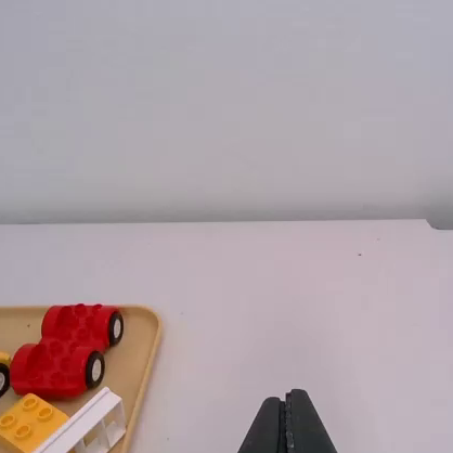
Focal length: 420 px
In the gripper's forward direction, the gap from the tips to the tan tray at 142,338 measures 23 cm.
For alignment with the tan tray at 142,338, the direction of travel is left.
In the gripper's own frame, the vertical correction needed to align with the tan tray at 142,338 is 15 cm down.
